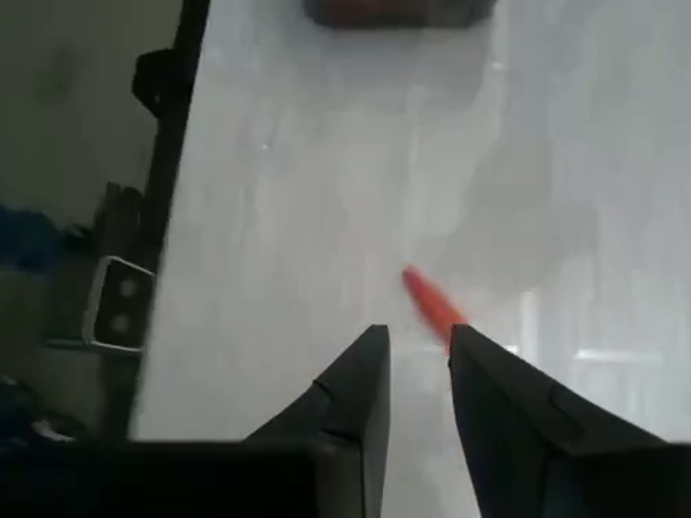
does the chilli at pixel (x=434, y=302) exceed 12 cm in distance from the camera yes
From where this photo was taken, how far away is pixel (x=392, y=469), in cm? 23.1 cm
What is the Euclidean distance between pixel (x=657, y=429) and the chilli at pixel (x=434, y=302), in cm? 12.8 cm
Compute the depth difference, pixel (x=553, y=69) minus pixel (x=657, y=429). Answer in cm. 6.0 cm
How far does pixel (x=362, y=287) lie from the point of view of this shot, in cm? 25.8 cm
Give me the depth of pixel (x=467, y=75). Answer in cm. 28.7 cm
